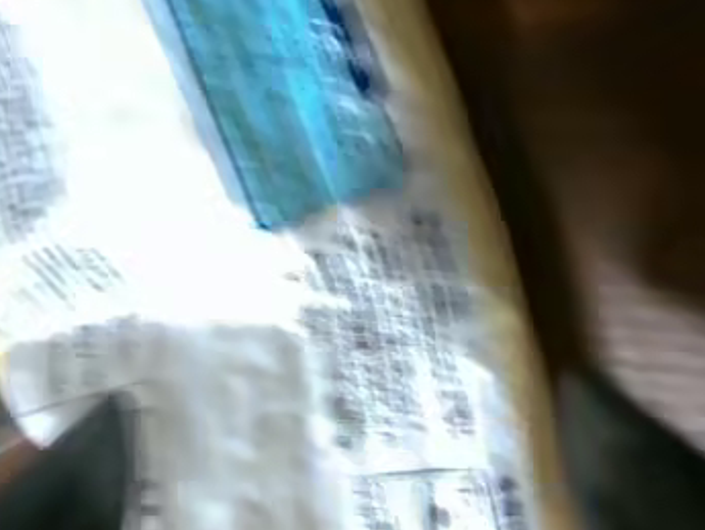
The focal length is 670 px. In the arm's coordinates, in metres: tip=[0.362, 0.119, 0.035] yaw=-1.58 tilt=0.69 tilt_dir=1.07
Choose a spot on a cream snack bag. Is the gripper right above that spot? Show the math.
Cream snack bag: pixel (207, 203)
Spot straight below the gripper: (372, 409)
Error right in the picture ≈ -0.028 m
Error up in the picture ≈ 0.031 m
Picture right, in the arm's axes = (cos(yaw), sin(yaw)) = (cos(-1.58), sin(-1.58)) = (-0.009, -1.000)
Picture up, in the arm's axes = (-sin(yaw), cos(yaw)) = (1.000, -0.009)
Move = error right × picture right + error up × picture up = -0.028 × (-0.009, -1.000) + 0.031 × (1.000, -0.009) = (0.031, 0.028) m
Target = tip + move = (0.362, 0.119) + (0.031, 0.028) = (0.393, 0.147) m
Distance to move = √(0.031² + 0.028²) = 0.042 m
Lined up (within 0.02 m)? 0.042 ≥ 0.02, so no
